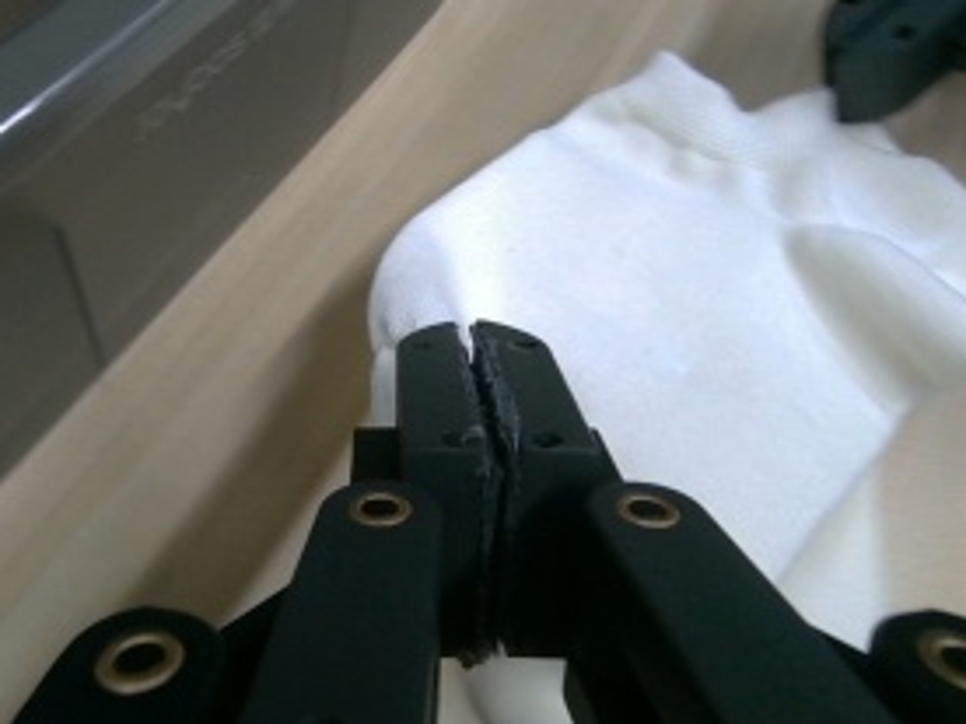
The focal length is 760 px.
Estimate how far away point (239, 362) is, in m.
0.15
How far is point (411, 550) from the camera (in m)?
0.06
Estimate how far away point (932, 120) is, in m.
0.22
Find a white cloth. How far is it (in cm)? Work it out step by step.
Position in the image: (750, 267)
Edges: (448, 196), (937, 388)
Apparent span = √((937 - 448)² + (388 - 196)²) = 525 px
Real span ≈ 9.9 cm
Distance = focal length × real span / apparent span = 760 × 9.9 / 525 = 14.3 cm
